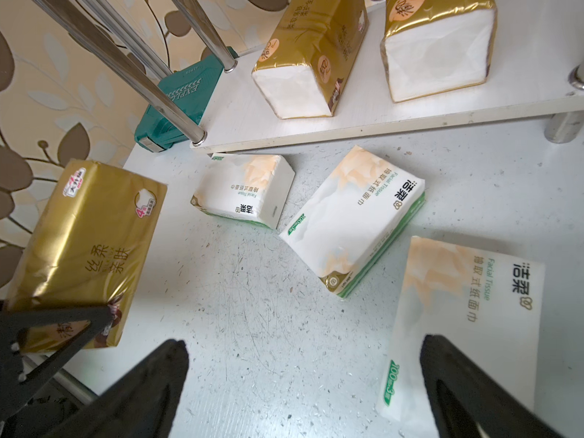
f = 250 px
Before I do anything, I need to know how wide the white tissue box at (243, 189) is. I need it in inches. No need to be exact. 4 in
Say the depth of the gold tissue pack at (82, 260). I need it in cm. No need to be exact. 21 cm
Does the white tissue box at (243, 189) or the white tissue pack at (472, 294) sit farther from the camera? the white tissue box
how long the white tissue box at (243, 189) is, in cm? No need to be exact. 13 cm
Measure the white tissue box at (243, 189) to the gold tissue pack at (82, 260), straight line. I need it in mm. 179 mm
